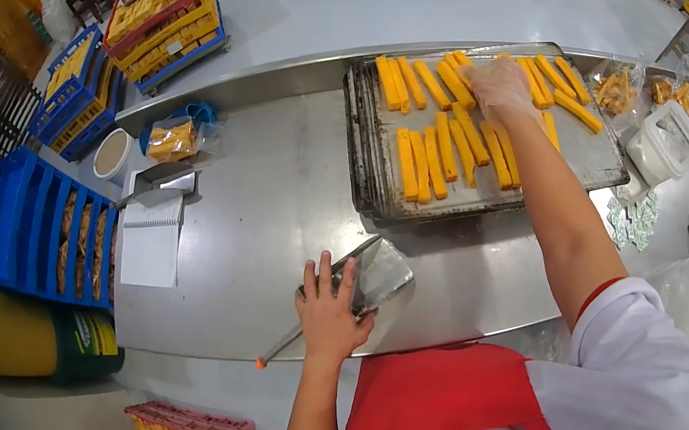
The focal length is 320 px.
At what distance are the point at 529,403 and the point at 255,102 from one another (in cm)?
77.7

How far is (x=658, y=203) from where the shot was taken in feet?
1.63

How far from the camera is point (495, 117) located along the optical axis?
391 mm

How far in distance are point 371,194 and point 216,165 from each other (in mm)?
403

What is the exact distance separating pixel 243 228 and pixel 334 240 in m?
0.20

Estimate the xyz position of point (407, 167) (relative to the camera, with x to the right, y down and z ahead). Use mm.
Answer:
(96, -74, 473)

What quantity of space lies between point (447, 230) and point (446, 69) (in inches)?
12.12

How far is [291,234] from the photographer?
2.033 feet

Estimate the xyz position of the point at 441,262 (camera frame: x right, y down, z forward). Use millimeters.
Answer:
(183, 93, 574)

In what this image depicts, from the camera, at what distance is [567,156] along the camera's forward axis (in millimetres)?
448

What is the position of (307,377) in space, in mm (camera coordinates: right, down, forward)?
(-62, 229, 404)

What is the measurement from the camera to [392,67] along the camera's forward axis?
21.12 inches

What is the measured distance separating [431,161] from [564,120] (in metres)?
0.29

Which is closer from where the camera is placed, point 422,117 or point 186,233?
point 422,117

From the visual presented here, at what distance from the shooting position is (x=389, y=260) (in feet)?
1.84

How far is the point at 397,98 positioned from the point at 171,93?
1.72m

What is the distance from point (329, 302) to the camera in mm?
461

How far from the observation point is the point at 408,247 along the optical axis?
0.58m

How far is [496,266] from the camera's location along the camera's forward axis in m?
0.55
